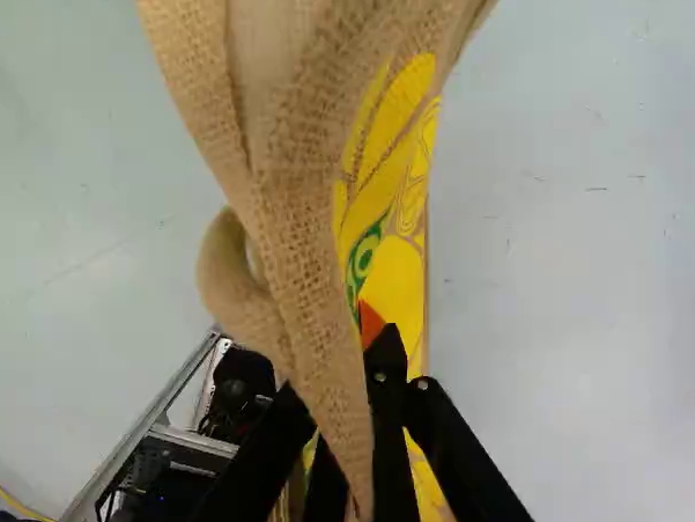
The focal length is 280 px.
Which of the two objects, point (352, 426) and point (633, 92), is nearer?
point (352, 426)

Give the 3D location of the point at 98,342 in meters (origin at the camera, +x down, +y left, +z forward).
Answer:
(0.198, 0.606, 0.685)

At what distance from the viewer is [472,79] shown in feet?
1.549

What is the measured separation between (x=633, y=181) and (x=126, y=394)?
4.218 ft

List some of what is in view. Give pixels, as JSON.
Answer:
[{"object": "bag", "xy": [285, 119]}]

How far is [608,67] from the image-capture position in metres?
0.451

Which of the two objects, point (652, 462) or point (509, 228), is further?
point (652, 462)

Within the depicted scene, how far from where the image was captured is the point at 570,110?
1.569ft

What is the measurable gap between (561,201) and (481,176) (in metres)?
0.178

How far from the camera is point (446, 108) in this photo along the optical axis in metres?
0.492

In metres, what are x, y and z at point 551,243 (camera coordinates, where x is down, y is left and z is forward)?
(-0.037, -0.436, 0.565)

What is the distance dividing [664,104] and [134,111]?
0.967 meters

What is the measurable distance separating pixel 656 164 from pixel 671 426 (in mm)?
819

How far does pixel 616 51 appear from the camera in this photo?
441 millimetres

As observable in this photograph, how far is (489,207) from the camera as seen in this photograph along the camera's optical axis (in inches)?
21.55

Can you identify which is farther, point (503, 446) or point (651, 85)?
point (503, 446)

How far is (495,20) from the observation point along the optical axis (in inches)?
17.36

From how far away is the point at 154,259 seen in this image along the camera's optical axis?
0.611 metres
